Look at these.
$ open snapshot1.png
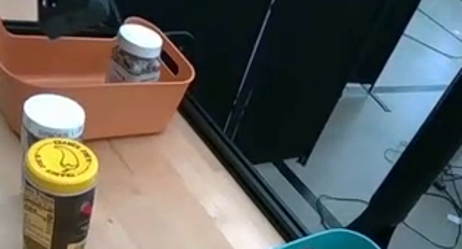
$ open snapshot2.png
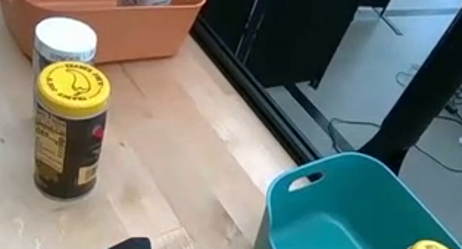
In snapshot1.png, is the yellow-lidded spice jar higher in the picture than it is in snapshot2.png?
No.
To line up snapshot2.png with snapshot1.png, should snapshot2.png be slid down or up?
Down.
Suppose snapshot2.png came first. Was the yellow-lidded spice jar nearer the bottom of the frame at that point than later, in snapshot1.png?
No.
